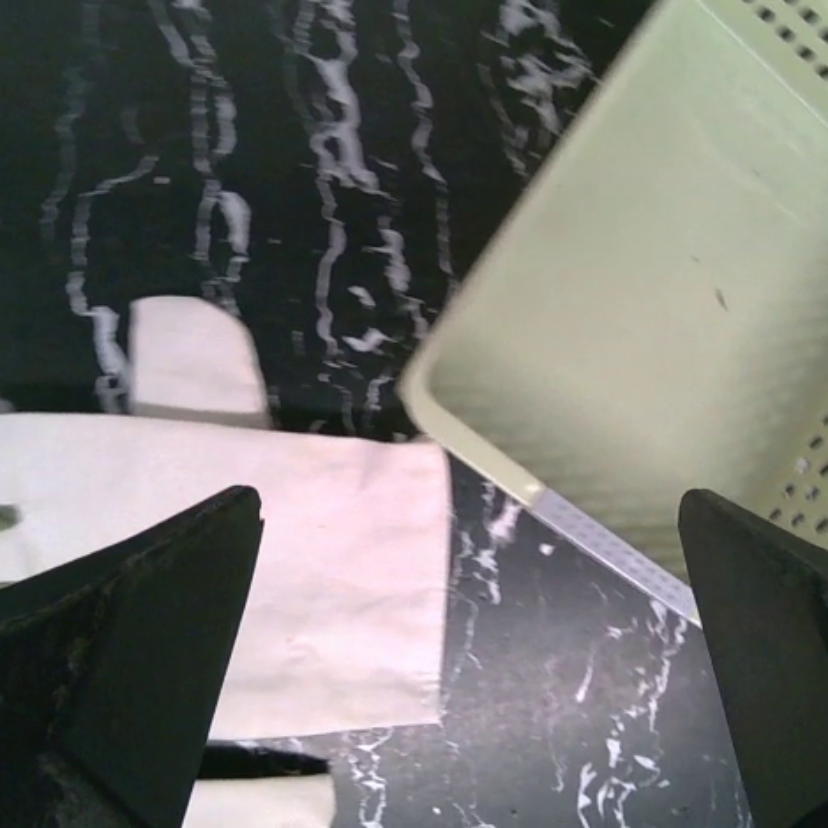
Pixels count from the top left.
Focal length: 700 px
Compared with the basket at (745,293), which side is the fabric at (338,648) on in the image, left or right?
left

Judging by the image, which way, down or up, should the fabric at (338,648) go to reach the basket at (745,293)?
up

